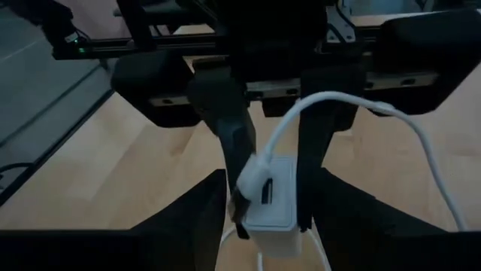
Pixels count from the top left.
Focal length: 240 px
| fingertip-to-white charger block at (269, 222) distance | 2 centimeters |
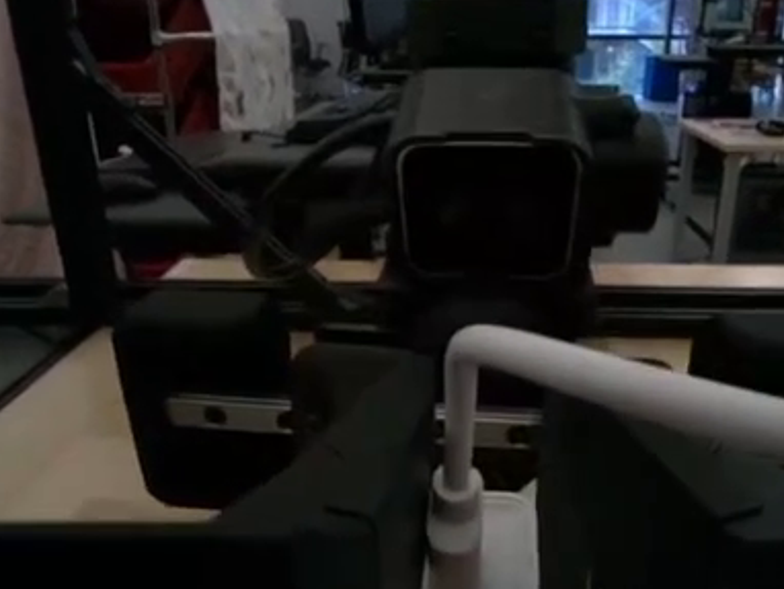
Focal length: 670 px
| fingertip-to-small white charger block at (512, 583) distance | 3 centimeters |
